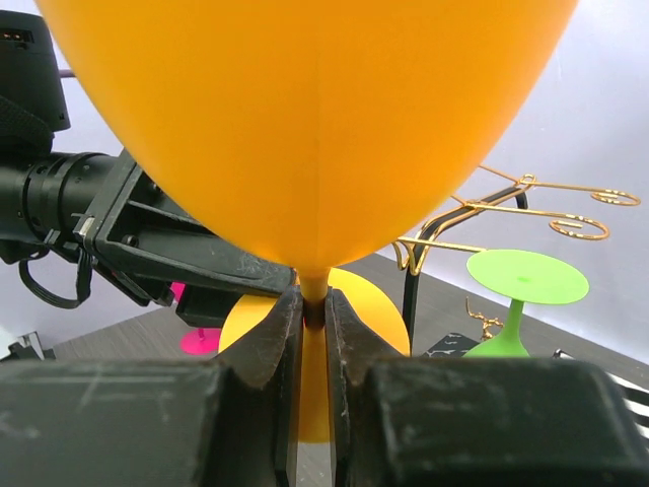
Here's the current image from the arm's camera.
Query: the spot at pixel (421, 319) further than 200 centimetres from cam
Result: No
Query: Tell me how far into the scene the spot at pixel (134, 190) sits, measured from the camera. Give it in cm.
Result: Close to 17.4 centimetres.
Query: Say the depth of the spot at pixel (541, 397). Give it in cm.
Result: 3.3 centimetres or so.
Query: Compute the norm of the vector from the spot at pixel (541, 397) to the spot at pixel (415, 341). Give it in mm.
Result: Somewhere around 673 millimetres.
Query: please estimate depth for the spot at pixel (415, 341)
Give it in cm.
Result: That's 67.4 centimetres.
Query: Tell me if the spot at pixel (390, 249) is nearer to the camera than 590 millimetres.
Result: No
